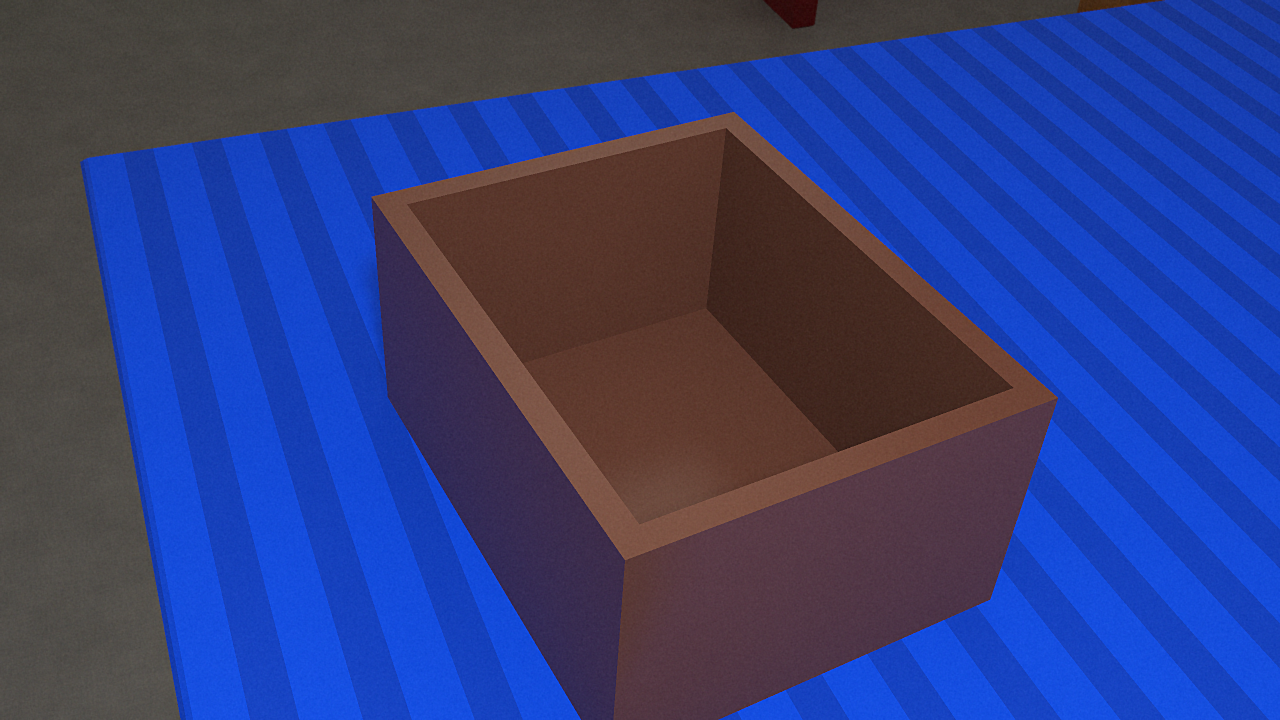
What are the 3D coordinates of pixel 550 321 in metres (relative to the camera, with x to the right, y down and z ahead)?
(-0.019, -0.008, 0.288)

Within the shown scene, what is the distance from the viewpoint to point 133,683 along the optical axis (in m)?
1.20

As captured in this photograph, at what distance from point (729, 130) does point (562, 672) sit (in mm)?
115

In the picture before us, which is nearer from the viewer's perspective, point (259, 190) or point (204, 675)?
point (204, 675)

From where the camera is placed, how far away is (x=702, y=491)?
265 millimetres

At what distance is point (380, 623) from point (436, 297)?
0.191 feet

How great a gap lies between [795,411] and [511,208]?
7.2 cm

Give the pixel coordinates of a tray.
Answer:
(692,397)

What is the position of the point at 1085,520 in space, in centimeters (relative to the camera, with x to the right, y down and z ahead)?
(8.8, 3.2, 26.9)

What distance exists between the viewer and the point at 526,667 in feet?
0.77

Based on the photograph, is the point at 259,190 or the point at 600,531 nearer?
the point at 600,531

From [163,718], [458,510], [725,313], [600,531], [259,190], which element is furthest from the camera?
[163,718]

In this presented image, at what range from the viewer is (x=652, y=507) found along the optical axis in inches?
10.26

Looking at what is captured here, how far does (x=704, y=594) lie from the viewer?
203 millimetres

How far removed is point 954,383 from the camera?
235mm

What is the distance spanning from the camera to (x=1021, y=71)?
0.41m

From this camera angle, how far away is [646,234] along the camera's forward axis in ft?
0.94

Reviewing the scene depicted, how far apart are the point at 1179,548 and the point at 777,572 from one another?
10.0 cm
